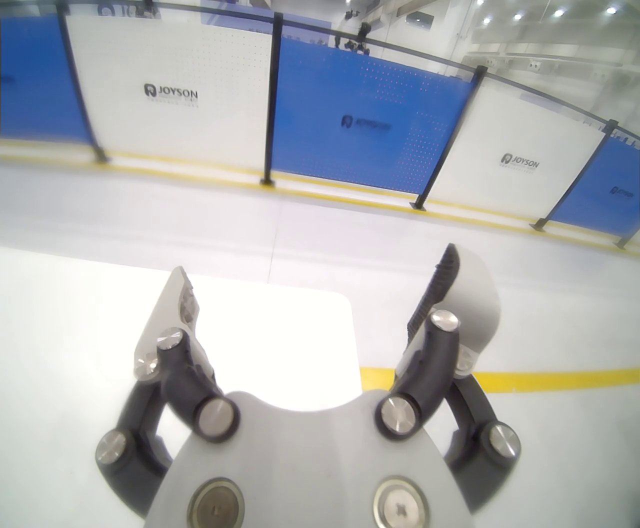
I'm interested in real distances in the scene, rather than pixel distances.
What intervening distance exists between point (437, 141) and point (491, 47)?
0.75 meters

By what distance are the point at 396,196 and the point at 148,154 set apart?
7.519 ft

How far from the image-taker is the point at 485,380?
1.07 metres

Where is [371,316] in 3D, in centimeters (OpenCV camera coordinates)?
(31.5, 32.7, 130.2)

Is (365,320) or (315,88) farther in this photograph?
(315,88)

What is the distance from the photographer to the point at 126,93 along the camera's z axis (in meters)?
1.74

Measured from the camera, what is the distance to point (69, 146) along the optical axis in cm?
199.1

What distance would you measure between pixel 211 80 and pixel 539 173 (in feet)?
9.81

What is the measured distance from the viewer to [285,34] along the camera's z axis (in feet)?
5.00

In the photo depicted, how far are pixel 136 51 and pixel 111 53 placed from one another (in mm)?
194

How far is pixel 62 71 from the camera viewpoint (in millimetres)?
1604

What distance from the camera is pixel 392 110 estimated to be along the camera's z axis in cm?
182.6

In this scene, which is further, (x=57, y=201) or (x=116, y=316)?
(x=57, y=201)

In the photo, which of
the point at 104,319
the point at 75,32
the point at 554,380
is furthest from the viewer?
the point at 75,32

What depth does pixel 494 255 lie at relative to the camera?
6.199ft

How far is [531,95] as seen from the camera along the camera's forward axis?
68.45 inches

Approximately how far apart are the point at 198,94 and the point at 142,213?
0.98m

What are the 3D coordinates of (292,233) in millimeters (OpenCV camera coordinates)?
(-153, -160, 1702)

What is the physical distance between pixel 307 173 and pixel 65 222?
1755mm

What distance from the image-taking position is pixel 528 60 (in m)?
1.67

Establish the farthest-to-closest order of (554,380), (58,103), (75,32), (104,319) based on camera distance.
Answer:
1. (58,103)
2. (75,32)
3. (554,380)
4. (104,319)

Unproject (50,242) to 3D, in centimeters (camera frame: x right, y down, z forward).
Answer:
(-155.1, -8.1, 132.7)

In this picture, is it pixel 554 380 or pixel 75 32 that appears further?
pixel 75 32
